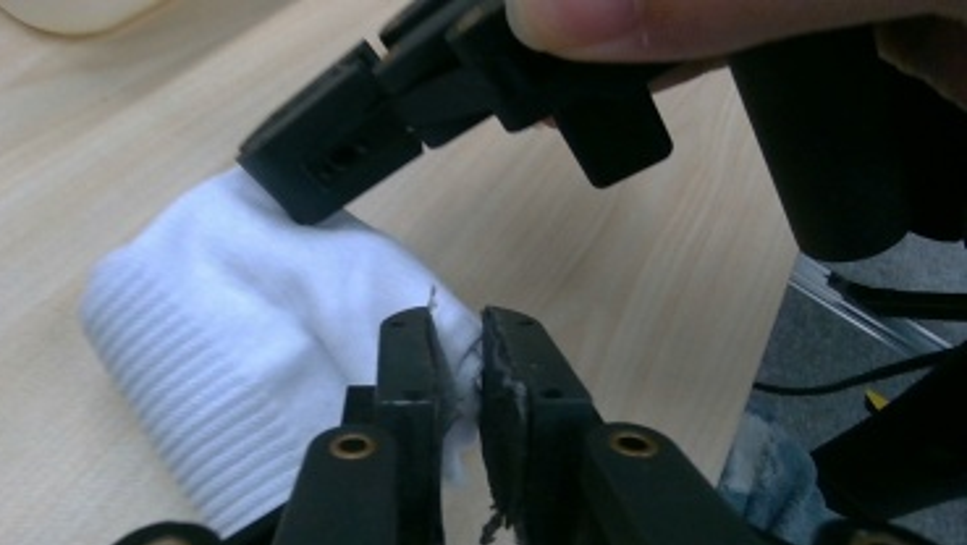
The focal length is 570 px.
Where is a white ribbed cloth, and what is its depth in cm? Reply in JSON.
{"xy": [239, 305], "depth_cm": 12.2}
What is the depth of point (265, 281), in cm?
12.5
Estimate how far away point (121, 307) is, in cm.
12.3
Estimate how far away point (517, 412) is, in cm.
8.1
